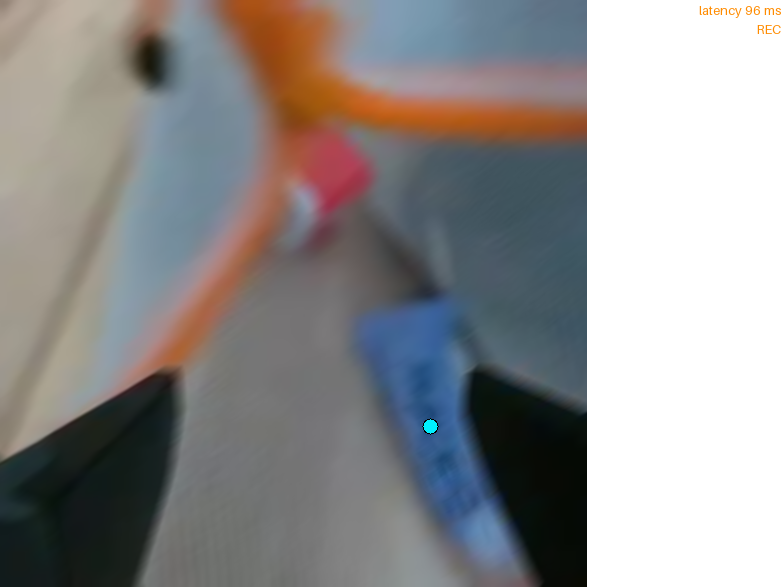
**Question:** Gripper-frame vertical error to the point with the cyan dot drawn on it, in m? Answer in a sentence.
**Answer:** Moving 0.059 m down aligns it.

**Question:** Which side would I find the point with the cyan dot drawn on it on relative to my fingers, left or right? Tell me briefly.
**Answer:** Right, that's it.

